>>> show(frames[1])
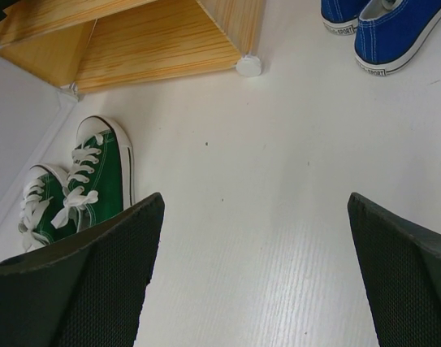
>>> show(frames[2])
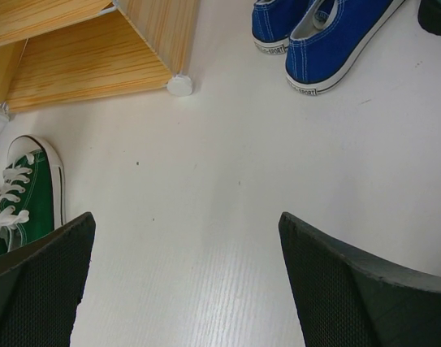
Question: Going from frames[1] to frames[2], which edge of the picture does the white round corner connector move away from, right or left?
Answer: Right.

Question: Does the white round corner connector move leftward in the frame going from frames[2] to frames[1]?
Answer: No.

